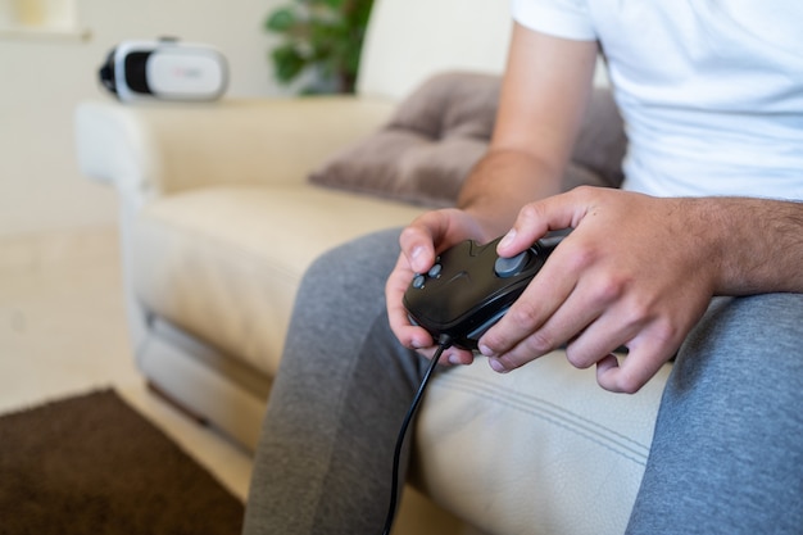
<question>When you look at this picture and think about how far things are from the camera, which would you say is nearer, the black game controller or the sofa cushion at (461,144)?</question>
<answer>black game controller</answer>
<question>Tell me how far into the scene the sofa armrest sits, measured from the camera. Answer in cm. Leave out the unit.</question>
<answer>175</answer>
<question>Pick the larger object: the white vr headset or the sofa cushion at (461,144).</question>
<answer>sofa cushion</answer>
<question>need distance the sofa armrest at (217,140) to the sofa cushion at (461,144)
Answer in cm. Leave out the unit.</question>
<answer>34</answer>
